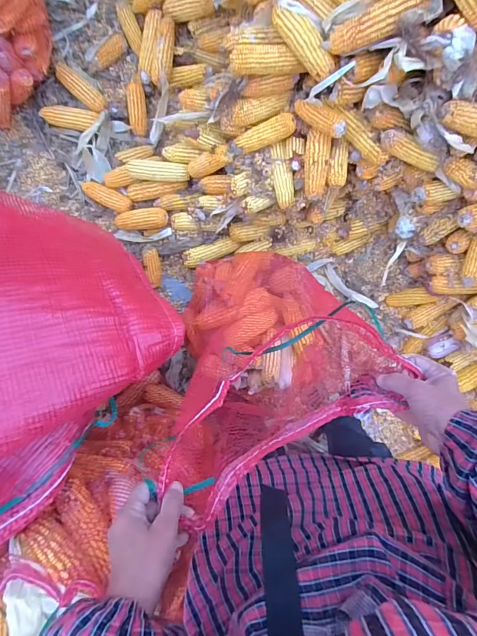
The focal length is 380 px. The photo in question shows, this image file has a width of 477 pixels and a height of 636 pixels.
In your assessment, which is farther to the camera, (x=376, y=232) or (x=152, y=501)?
(x=376, y=232)

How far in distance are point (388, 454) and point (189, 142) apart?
81.1cm

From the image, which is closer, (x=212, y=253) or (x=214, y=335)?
(x=214, y=335)

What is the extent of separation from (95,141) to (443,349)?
3.427ft

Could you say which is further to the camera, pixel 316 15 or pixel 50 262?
pixel 316 15

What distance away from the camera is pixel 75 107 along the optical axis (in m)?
0.956

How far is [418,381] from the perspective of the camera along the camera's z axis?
418 mm

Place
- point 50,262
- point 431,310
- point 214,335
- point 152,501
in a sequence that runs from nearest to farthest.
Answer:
point 152,501
point 50,262
point 214,335
point 431,310

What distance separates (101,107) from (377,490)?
102.8 centimetres

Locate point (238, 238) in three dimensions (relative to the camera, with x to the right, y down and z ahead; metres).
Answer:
(-0.001, -0.212, 1.012)

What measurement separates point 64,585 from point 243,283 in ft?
2.054

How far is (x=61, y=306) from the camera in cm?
53.0

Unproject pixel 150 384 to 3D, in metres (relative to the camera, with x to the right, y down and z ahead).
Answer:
(-0.247, 0.186, 1.068)

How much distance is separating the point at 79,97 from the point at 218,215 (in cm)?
44.3

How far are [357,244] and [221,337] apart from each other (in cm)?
46.8

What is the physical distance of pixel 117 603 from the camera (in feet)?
1.017

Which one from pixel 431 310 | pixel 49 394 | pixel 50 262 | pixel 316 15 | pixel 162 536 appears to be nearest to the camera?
pixel 162 536

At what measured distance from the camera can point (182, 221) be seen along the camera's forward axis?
986 mm

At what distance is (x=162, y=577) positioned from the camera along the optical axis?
336mm

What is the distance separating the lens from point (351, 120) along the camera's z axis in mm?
776

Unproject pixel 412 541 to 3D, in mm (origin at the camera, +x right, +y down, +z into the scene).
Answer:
(188, 243, 411)

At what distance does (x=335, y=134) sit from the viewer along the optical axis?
763mm

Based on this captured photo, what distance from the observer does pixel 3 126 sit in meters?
0.925
